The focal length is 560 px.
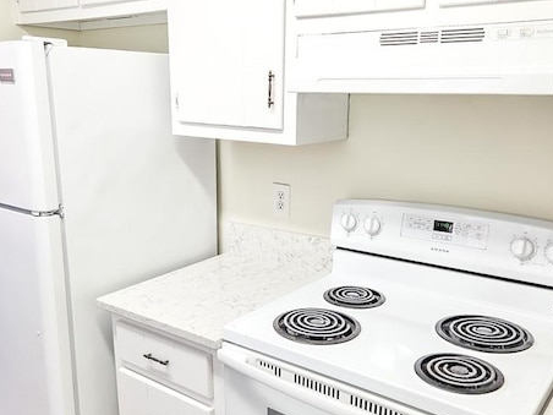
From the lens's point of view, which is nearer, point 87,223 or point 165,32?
point 87,223

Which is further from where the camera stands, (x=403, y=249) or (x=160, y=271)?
(x=160, y=271)

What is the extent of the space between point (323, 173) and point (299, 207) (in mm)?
166

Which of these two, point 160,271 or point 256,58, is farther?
point 160,271

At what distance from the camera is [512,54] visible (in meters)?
1.25

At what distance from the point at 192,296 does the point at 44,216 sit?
51 cm

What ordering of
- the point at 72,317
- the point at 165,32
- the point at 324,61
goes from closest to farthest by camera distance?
the point at 324,61, the point at 72,317, the point at 165,32

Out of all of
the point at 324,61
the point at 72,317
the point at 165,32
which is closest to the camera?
the point at 324,61

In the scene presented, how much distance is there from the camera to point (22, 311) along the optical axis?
1.78 meters

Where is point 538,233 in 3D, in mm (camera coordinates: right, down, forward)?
(695, 69, 1511)

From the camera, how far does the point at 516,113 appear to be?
1561mm

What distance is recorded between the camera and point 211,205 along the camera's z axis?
7.34ft

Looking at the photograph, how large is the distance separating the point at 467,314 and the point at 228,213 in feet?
3.43

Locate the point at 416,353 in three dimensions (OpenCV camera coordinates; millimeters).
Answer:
(330, 343, 1329)

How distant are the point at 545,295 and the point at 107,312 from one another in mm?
1340

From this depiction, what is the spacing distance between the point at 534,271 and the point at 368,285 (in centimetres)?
48

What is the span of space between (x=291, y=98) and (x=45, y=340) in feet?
3.49

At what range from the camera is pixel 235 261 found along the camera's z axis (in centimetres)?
214

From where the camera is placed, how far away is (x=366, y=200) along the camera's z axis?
182 cm

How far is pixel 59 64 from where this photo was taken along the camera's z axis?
5.37 feet

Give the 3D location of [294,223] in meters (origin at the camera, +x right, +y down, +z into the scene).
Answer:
(0.06, 0.06, 2.07)

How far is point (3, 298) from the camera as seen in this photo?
184cm

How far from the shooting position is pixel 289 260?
2.08 meters
